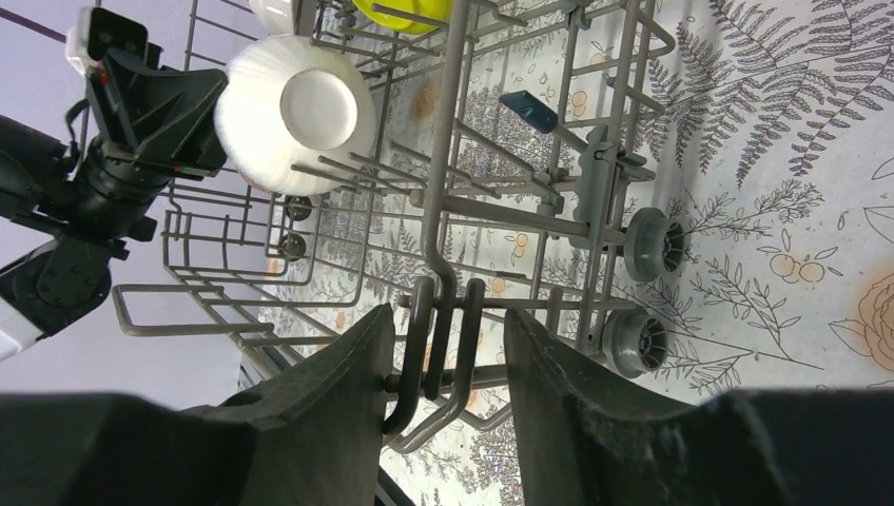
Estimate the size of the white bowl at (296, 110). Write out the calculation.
True size ≈ 10.7 cm
Opposite edges: (261, 184), (327, 50)
Size in the image = √((327 − 261)² + (184 − 50)²) = 149 px
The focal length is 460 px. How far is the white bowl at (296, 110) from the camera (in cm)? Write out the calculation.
Distance from the camera = focal length × true size / size in the image = 460 × 10.7 / 149 = 33.0 cm
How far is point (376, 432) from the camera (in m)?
0.113
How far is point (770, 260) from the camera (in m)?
0.196
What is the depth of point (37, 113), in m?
0.575
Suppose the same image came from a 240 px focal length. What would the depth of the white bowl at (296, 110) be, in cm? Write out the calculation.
Distance from the camera = focal length × true size / size in the image = 240 × 10.7 / 149 = 17.2 cm
